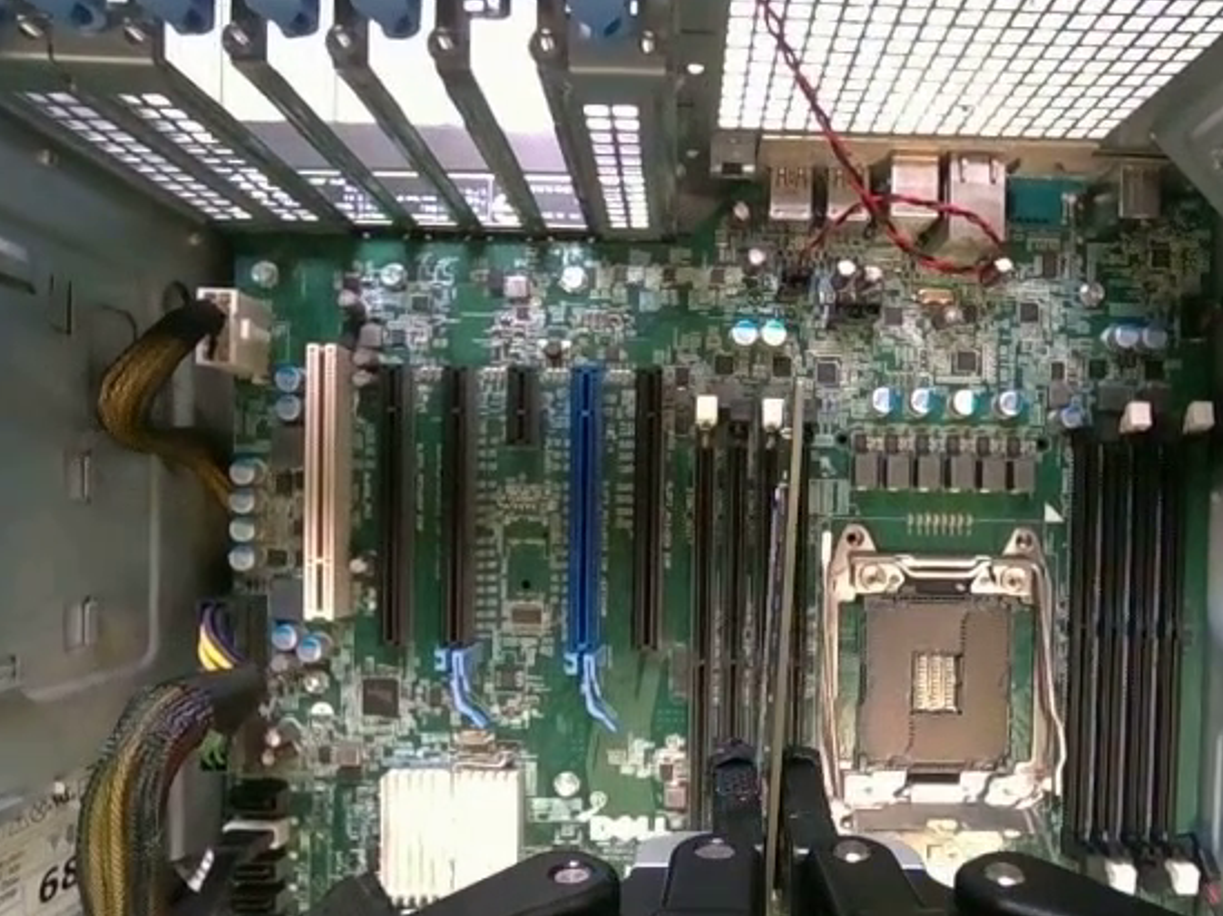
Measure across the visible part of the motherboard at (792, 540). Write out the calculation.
Actual span ≈ 31.6 cm
Endpoints: (231, 557), (1204, 529)
Apparent span = √((1204 - 231)² + (557 - 529)²) = 973 px
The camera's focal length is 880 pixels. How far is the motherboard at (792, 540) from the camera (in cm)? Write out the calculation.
Distance from the camera = focal length × actual span / apparent span = 880 × 31.6 / 973 = 28.6 cm
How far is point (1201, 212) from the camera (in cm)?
28.9
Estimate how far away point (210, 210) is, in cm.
26.0
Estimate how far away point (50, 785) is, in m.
0.214
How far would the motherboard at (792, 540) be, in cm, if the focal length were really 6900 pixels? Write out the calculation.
Distance from the camera = focal length × actual span / apparent span = 6900 × 31.6 / 973 = 224.1 cm
